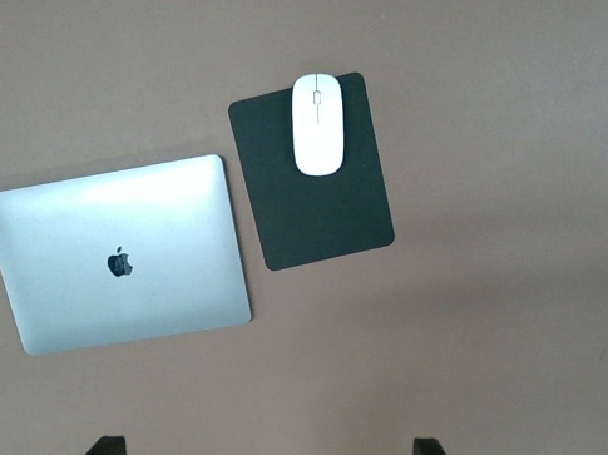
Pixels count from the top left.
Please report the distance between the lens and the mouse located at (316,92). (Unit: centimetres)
54.6 centimetres.
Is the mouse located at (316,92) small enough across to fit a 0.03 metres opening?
Nope.
